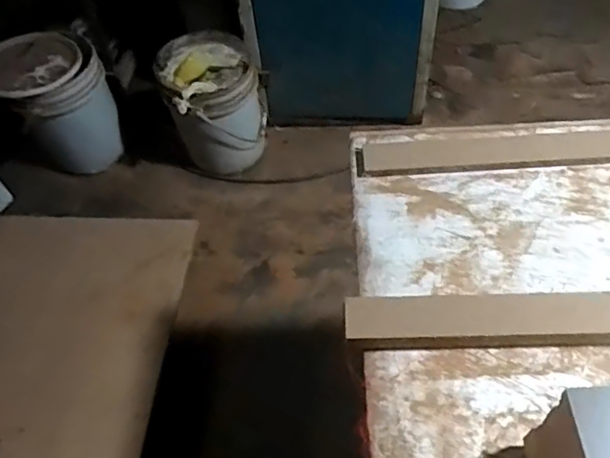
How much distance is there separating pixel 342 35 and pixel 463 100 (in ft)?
2.372

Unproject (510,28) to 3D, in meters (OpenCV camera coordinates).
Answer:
(0.855, -0.834, 2.316)

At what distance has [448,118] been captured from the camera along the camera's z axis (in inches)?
80.54

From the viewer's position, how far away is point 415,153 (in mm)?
822

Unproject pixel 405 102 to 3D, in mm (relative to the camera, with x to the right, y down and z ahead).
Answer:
(306, -383, 1712)

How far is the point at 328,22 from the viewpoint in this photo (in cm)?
144.9

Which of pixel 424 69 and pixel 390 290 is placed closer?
pixel 390 290

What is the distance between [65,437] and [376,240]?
3.300 feet

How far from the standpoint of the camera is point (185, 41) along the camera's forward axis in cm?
166.9

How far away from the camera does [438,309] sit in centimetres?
67.9

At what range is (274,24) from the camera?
1552 millimetres

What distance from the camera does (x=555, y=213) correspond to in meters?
0.750

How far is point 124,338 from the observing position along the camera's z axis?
5.073ft

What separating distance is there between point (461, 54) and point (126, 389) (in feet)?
5.583

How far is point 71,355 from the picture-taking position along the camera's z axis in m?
1.522

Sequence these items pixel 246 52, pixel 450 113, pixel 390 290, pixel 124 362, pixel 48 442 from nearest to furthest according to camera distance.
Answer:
pixel 390 290, pixel 48 442, pixel 124 362, pixel 246 52, pixel 450 113

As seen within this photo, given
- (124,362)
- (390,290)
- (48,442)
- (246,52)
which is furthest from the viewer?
(246,52)

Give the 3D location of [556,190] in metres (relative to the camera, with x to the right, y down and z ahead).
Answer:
(0.349, -0.053, 0.773)

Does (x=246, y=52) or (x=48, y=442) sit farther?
(x=246, y=52)

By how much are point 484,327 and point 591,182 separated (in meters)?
0.291

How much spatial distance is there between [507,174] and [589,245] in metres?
0.150

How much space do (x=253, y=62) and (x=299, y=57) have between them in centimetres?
13.9

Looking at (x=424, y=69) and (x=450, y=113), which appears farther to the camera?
(x=450, y=113)
